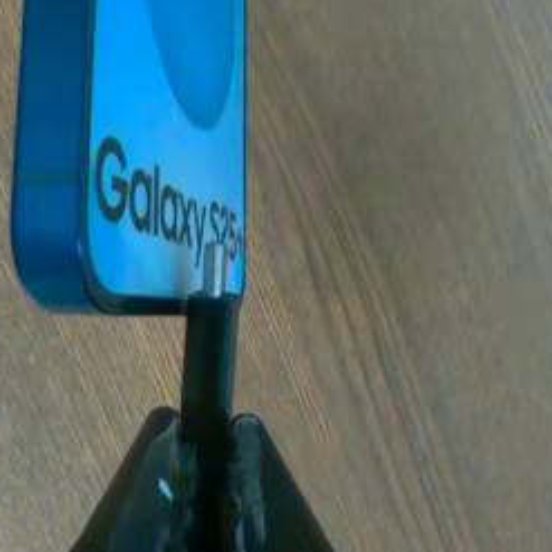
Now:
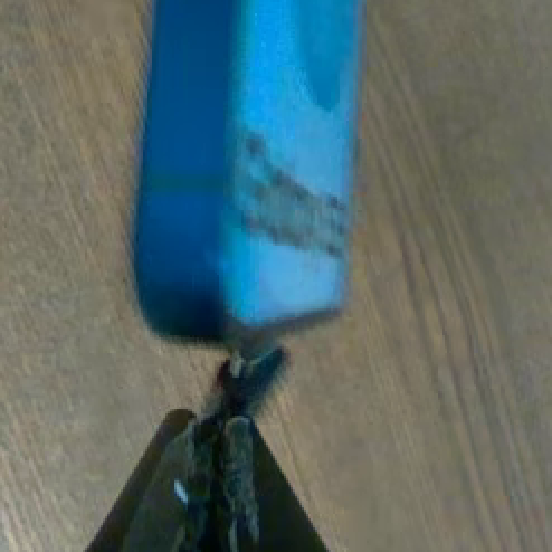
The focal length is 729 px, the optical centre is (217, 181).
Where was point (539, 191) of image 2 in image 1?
[432, 191]
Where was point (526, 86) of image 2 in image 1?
[413, 95]
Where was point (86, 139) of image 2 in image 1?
out of view
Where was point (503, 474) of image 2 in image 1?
[414, 457]
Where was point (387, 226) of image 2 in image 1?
[291, 230]
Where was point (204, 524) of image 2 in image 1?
on the gripper
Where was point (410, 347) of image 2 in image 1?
[318, 342]
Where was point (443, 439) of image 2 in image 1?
[355, 427]
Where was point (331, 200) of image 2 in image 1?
moved
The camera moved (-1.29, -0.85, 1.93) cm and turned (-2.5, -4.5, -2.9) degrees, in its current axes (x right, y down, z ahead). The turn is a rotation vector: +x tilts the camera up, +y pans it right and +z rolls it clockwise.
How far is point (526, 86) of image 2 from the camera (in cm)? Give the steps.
In image 1: (413, 95)
Lens distortion: small
Without the rotation = (413, 95) rotated by (2.5, 4.5, 2.9) degrees = (482, 72)
Parallax in x = 482 - 526 = -44 px
Pixels from centre = 482 - 217 = 265 px
Depth = (focal length * move right - pixels from centre * move ahead) / parallax = (729 * (-1.29) - 265 * 1.93) / (-44) = (-940.41 - 511.45) / (-44) = -1451.86 / (-44) = 33.0 cm
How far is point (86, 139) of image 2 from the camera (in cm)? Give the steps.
In image 1: out of view, so can't triangulate
Estimated depth ~ 25.0 cm
